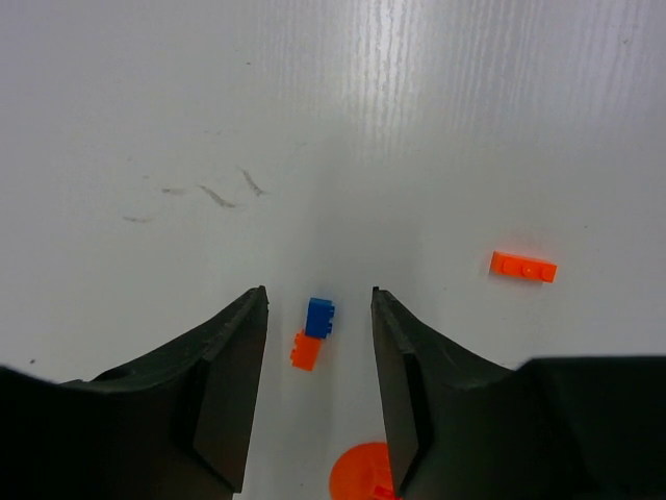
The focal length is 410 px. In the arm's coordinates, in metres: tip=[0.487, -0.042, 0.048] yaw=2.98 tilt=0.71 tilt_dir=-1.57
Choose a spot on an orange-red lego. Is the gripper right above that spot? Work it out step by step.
Orange-red lego: at (516, 266)
Where the gripper would land: (332, 279)
Offset right in the image ≈ 0.078 m
Offset up in the image ≈ 0.008 m
Image right, in the arm's axes = (cos(yaw), sin(yaw)) = (cos(2.98), sin(2.98)) = (-0.987, 0.161)
Image up, in the arm's axes = (-sin(yaw), cos(yaw)) = (-0.161, -0.987)
Move = offset right * image right + offset up * image up = 0.078 * (-0.987, 0.161) + 0.008 * (-0.161, -0.987) = (-0.078, 0.005) m
New position = tip + move = (0.487, -0.042) + (-0.078, 0.005) = (0.409, -0.037) m
Distance to move = sqrt((-0.078)^2 + 0.005^2) = 0.078 m
Lined up (within 0.02 m)? 0.078 >= 0.02, so no
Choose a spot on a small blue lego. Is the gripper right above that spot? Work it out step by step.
Small blue lego: at (319, 309)
Where the gripper would land: (332, 279)
Offset right in the image ≈ -0.005 m
Offset up in the image ≈ -0.013 m
Image right, in the arm's axes = (cos(yaw), sin(yaw)) = (cos(2.98), sin(2.98)) = (-0.987, 0.161)
Image up, in the arm's axes = (-sin(yaw), cos(yaw)) = (-0.161, -0.987)
Move = offset right * image right + offset up * image up = -0.005 * (-0.987, 0.161) + (-0.013) * (-0.161, -0.987) = (0.007, 0.012) m
New position = tip + move = (0.487, -0.042) + (0.007, 0.012) = (0.494, -0.030) m
Distance to move = sqrt(0.007^2 + 0.012^2) = 0.014 m
Lined up (within 0.02 m)? 0.014 < 0.02, so yes
